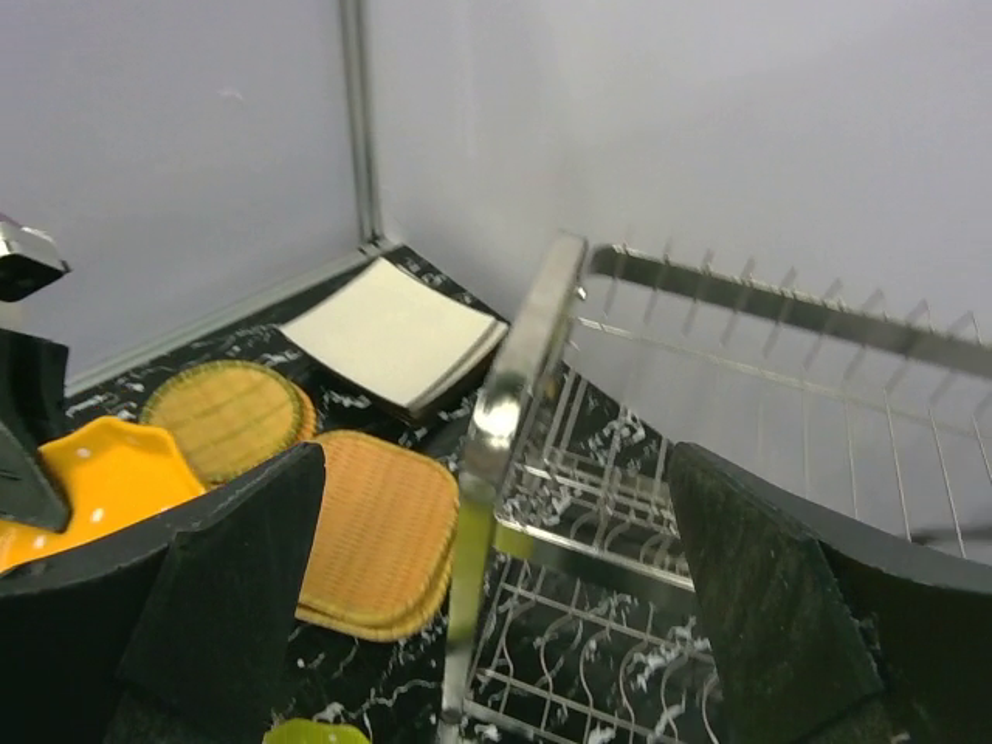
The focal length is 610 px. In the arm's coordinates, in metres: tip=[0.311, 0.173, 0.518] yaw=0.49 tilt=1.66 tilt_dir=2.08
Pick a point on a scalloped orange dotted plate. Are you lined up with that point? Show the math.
Scalloped orange dotted plate: pixel (121, 471)
Where the gripper would land if lowered straight down: below the image
Gap right in the image: about -0.194 m
Gap up in the image: about 0.110 m
Image right, in the arm's axes = (cos(yaw), sin(yaw)) = (cos(0.49), sin(0.49)) = (0.882, 0.471)
Image up, in the arm's axes = (-sin(yaw), cos(yaw)) = (-0.471, 0.882)
Move = gap right * image right + gap up * image up = -0.194 * (0.882, 0.471) + 0.110 * (-0.471, 0.882) = (-0.223, 0.006) m
New position = tip + move = (0.311, 0.173) + (-0.223, 0.006) = (0.088, 0.179) m
Length of the move = sqrt((-0.223)^2 + 0.006^2) = 0.223 m
Lined up (within 0.02 m)? 0.223 >= 0.02, so no
